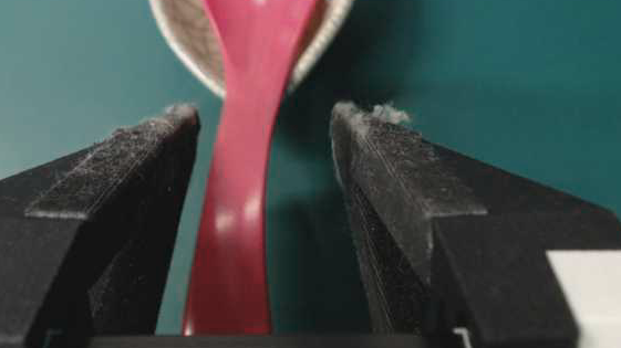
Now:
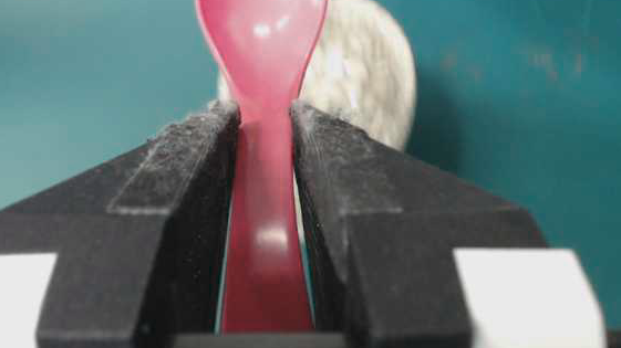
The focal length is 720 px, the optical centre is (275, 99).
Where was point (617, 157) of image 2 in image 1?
[595, 3]
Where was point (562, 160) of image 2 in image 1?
[535, 10]
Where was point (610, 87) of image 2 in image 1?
out of view
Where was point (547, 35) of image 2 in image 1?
out of view
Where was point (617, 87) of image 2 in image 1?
out of view
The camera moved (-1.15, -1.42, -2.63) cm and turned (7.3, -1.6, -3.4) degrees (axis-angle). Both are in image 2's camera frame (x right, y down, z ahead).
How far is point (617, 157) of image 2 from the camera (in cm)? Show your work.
Same point in image 1: (595, 3)
Lens distortion: small
Without the rotation = (595, 3) rotated by (-7.3, 1.6, 3.4) degrees = (619, 114)
Disparity in y = 114 - 157 = -43 px
Pixels from centre = 114 - 99 = 15 px
Depth = (focal length * move down - pixels from centre * move ahead) / disparity = (720 * (-1.42) - 15 * (-2.63)) / (-43) = (-1022.4 - (-39.45)) / (-43) = -982.95 / (-43) = 22.9 cm
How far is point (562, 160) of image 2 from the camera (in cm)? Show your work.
Same point in image 1: (535, 10)
Lens distortion: small
Without the rotation = (535, 10) rotated by (-7.3, 1.6, 3.4) degrees = (558, 118)
Disparity in y = 118 - 160 = -42 px
Pixels from centre = 118 - 99 = 19 px
Depth = (focal length * move down - pixels from centre * move ahead) / disparity = (720 * (-1.42) - 19 * (-2.63)) / (-42) = (-1022.4 - (-49.97)) / (-42) = -972.43 / (-42) = 23.2 cm
